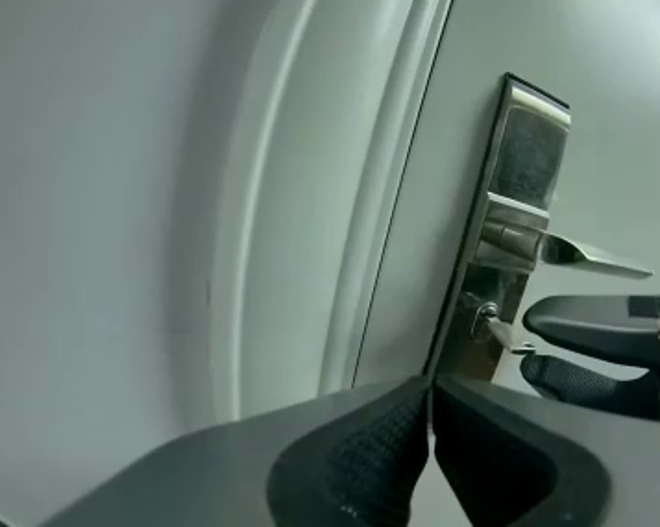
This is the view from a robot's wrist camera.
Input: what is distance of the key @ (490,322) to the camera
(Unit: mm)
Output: 203 millimeters
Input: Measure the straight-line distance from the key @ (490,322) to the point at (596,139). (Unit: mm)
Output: 204 millimeters
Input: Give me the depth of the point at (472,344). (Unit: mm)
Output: 211 millimeters
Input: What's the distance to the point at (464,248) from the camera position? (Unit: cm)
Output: 19.5 centimeters
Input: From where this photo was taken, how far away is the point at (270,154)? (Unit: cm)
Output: 16.8 centimeters
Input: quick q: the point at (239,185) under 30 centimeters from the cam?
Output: Yes
